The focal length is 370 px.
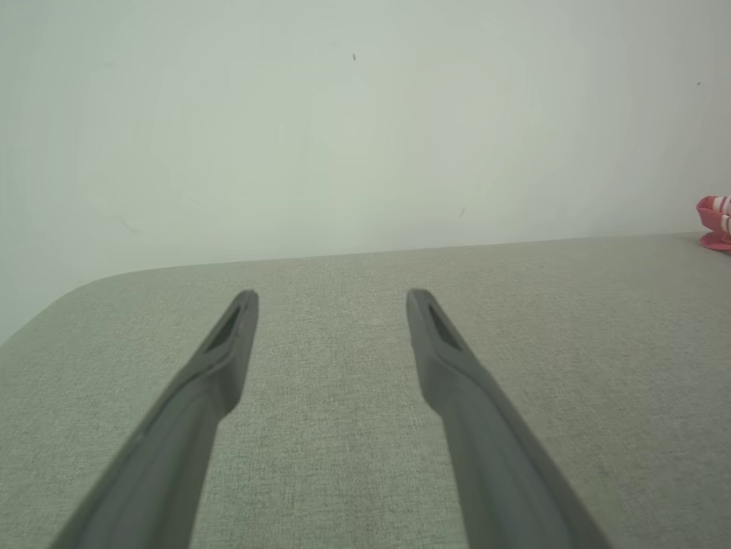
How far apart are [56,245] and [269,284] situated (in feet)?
1.57

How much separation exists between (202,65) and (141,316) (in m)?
0.40

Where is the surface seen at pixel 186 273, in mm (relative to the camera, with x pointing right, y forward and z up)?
(-227, 450, 2)

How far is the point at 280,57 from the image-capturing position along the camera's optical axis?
1.800 feet

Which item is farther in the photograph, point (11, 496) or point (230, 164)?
point (230, 164)

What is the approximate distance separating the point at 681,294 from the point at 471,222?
0.36 meters

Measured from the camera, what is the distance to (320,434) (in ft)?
0.77

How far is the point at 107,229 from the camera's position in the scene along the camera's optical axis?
59.8cm

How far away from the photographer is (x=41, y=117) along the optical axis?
20.35 inches

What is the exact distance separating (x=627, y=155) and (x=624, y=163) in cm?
1.4

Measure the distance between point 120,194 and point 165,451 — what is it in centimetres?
66.5

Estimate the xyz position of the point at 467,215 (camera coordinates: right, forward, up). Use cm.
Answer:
(18.1, 69.4, 10.6)

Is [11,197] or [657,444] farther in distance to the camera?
[11,197]

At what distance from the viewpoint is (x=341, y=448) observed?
8.87 inches

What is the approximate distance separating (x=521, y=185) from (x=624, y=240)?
204mm

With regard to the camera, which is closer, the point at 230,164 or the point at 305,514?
the point at 305,514

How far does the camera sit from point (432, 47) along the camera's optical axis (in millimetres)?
577

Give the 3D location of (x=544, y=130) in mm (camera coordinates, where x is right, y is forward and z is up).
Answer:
(297, 654, 239)

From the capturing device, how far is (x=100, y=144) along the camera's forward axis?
54.8cm

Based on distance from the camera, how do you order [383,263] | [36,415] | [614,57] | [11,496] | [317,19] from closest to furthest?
[11,496]
[36,415]
[383,263]
[317,19]
[614,57]

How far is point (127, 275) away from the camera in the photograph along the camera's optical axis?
45.8 centimetres

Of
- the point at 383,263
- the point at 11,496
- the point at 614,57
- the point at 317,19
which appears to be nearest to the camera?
the point at 11,496

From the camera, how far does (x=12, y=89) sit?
0.50 metres
